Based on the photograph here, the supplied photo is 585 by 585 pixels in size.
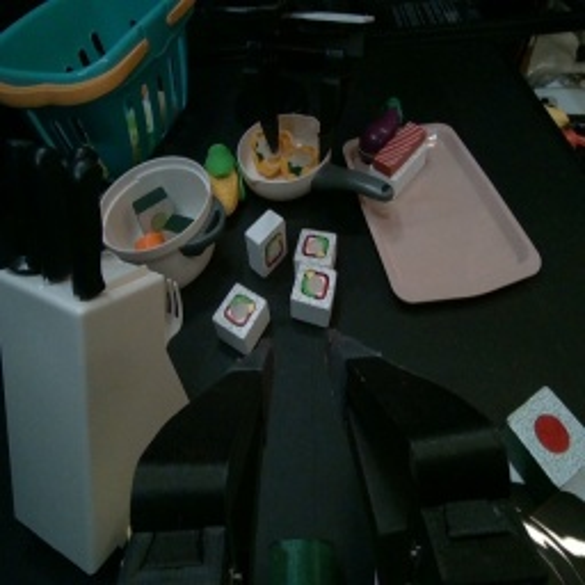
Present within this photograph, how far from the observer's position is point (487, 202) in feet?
1.36

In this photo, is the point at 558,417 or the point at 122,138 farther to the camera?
the point at 122,138

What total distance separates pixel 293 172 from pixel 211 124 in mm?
172

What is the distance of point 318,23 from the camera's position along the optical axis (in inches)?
12.77

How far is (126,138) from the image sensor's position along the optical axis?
0.44 metres

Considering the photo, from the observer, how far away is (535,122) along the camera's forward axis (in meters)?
0.49

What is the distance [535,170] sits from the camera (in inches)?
17.41

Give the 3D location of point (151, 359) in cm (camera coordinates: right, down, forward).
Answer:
(-9.3, 3.2, 23.3)

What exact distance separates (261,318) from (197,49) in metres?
0.47

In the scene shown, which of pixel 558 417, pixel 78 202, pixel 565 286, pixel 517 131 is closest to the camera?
pixel 78 202

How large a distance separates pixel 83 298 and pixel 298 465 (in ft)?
0.61

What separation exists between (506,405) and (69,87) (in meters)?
0.48

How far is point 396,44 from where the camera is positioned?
2.046 feet

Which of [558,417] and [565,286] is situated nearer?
[558,417]

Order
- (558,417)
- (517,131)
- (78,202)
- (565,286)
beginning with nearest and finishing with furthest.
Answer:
1. (78,202)
2. (558,417)
3. (565,286)
4. (517,131)

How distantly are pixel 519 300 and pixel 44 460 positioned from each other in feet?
1.35

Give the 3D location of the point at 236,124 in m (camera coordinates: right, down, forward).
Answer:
(-0.085, -0.190, 0.532)

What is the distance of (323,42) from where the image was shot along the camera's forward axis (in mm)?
327

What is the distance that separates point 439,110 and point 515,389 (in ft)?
1.11

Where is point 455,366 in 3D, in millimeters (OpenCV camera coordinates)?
(147, 49, 322)

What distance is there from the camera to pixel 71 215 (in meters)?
0.17

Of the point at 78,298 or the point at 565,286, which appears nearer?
the point at 78,298

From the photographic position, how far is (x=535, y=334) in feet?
1.09
